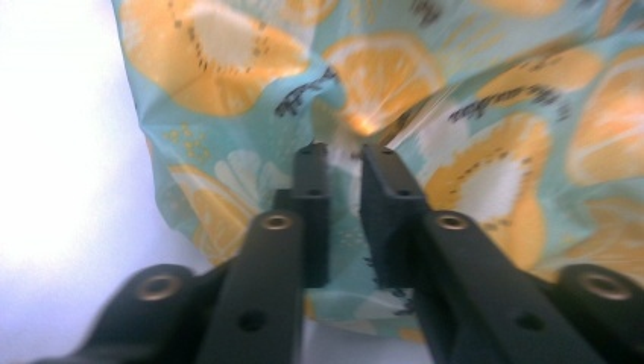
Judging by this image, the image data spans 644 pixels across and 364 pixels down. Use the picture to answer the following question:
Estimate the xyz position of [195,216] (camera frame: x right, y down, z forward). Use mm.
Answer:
(-40, 11, 103)

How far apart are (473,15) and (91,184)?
13.4cm

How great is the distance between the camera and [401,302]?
0.304 feet

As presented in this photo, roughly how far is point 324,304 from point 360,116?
0.057 m

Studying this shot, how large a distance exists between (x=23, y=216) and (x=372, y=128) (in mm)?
118

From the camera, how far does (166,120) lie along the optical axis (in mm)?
95

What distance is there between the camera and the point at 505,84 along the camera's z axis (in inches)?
3.62

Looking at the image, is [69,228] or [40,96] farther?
[40,96]

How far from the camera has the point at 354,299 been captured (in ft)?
0.310

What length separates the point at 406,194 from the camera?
7.6 centimetres

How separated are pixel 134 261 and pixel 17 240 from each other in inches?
1.52

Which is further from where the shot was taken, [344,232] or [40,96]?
[40,96]

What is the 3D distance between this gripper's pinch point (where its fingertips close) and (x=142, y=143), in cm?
7.8

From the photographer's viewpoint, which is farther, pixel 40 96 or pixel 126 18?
pixel 40 96

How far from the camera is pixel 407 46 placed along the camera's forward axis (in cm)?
9.3

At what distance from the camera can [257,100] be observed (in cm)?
9.6

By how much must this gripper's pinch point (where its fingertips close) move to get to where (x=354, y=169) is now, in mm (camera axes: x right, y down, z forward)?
(5, 1, -7)

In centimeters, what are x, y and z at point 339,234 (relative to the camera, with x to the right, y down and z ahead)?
(0.5, 1.6, 9.8)

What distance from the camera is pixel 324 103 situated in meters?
0.097

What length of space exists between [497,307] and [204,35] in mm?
96

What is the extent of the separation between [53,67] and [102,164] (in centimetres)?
5.7

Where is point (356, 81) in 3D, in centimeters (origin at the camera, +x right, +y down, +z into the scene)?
(1.0, -3.0, 9.9)

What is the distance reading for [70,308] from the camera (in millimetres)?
98

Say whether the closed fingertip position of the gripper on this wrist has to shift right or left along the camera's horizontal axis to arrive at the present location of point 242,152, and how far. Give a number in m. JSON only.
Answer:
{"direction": "left", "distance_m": 0.029}

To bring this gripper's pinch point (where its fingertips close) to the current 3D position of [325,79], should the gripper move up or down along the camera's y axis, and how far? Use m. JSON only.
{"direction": "up", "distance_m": 0.025}
